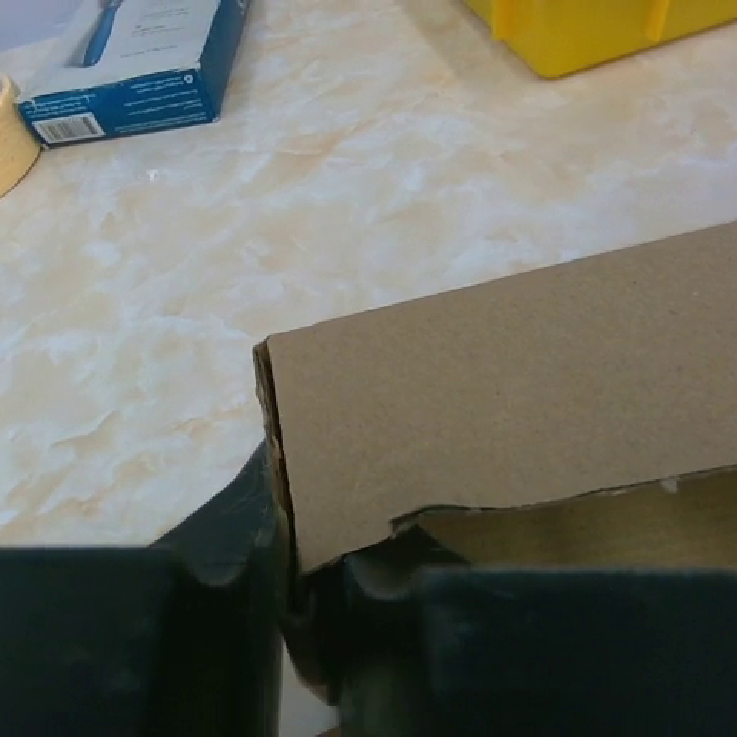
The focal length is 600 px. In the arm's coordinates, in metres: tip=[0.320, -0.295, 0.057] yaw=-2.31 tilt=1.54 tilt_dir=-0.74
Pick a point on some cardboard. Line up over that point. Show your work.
Cardboard: at (622, 369)
Going straight down, the gripper lands at: (331, 524)
Gap right in the image ~ 0.060 m
Gap up in the image ~ -0.020 m (measured parallel to the ground, though from here the point appears above the landing spot)
Image right, in the arm's axes = (cos(yaw), sin(yaw)) = (cos(-2.31), sin(-2.31)) = (-0.674, -0.739)
Image up, in the arm's axes = (-sin(yaw), cos(yaw)) = (0.739, -0.674)
Move = gap right * image right + gap up * image up = 0.060 * (-0.674, -0.739) + (-0.020) * (0.739, -0.674) = (-0.055, -0.031) m
Target = tip + move = (0.320, -0.295) + (-0.055, -0.031) = (0.265, -0.326) m
Length of the move = sqrt((-0.055)**2 + (-0.031)**2) = 0.063 m
Lined up before the move (within 0.02 m)? 0.063 >= 0.02, so no
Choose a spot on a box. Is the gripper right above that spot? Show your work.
Box: at (158, 77)
Going straight down, the gripper lands at: (331, 524)
Gap right in the image ~ -0.080 m
Gap up in the image ~ 0.245 m
Image right, in the arm's axes = (cos(yaw), sin(yaw)) = (cos(-2.31), sin(-2.31)) = (-0.674, -0.739)
Image up, in the arm's axes = (-sin(yaw), cos(yaw)) = (0.739, -0.674)
Move = gap right * image right + gap up * image up = -0.080 * (-0.674, -0.739) + 0.245 * (0.739, -0.674) = (0.235, -0.106) m
Target = tip + move = (0.320, -0.295) + (0.235, -0.106) = (0.555, -0.401) m
Length of the move = sqrt(0.235**2 + (-0.106)**2) = 0.258 m
Lined up (within 0.02 m)? 0.258 >= 0.02, so no
